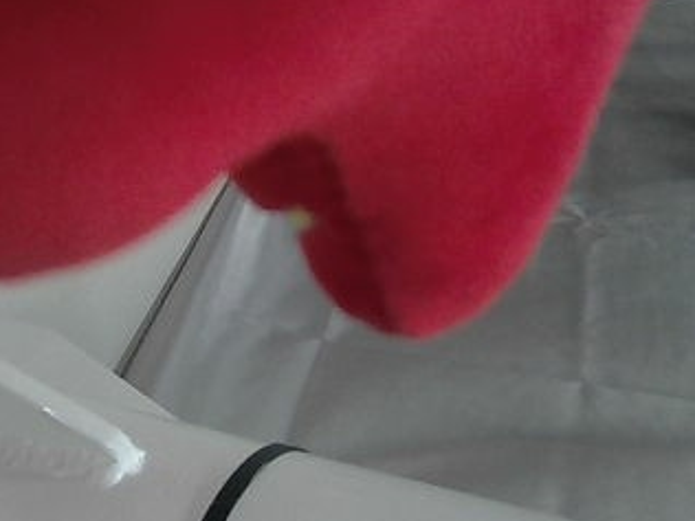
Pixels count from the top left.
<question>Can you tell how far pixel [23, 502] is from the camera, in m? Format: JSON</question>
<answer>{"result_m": 0.315}</answer>
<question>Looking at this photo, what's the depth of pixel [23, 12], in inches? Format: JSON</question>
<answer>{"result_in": 4.0}</answer>
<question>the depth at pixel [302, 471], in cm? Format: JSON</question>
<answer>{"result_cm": 32.6}</answer>
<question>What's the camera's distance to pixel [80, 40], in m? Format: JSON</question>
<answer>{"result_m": 0.104}</answer>
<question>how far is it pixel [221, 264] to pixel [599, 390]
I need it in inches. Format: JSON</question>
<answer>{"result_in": 11.5}</answer>
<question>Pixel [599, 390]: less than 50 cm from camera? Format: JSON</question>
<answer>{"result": false}</answer>
